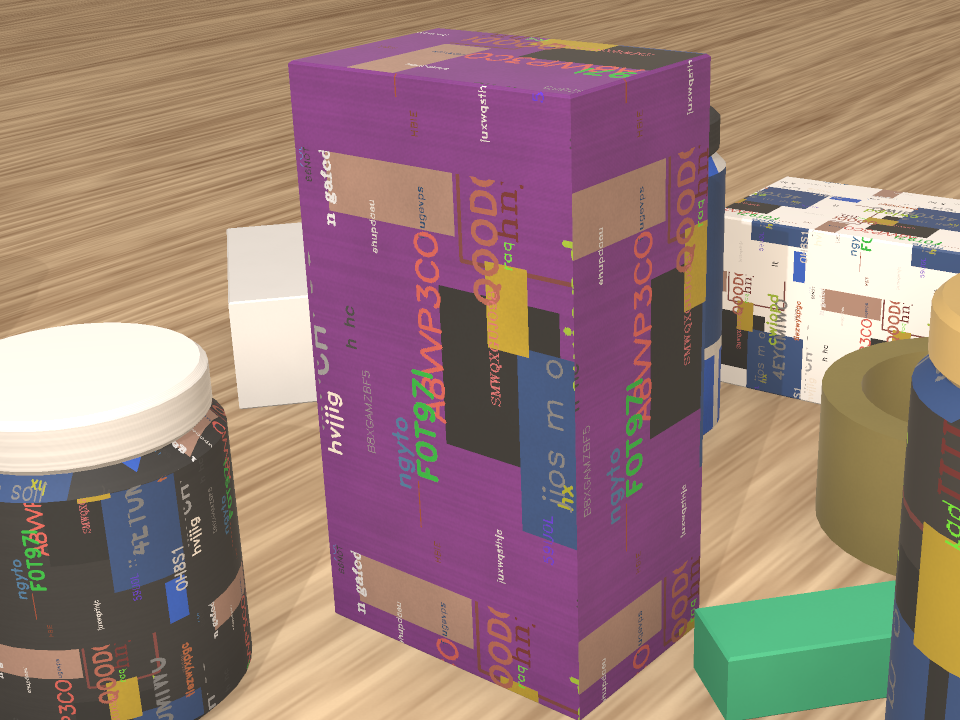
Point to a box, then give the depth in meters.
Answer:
(510, 347), 0.376 meters

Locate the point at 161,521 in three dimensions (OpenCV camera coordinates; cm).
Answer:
(-8.3, 4.2, 37.8)

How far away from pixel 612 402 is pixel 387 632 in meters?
0.12

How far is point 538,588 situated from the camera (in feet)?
1.30

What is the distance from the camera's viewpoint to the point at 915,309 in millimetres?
559

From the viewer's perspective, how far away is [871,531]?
1.551 feet

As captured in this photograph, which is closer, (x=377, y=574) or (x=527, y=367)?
(x=527, y=367)

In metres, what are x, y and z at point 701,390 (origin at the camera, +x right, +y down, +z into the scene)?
(0.064, 0.009, 0.417)

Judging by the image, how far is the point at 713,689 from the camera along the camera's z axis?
0.41 m

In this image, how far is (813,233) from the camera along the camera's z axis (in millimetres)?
576

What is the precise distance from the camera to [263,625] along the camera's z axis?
0.46 metres

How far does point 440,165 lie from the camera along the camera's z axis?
1.221 ft

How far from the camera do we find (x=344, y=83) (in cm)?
38.5

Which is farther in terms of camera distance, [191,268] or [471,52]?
[191,268]

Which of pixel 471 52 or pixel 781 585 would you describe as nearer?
pixel 471 52

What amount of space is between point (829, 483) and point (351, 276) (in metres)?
0.19

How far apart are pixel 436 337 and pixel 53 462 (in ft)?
0.34

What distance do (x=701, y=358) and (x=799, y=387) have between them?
201 mm
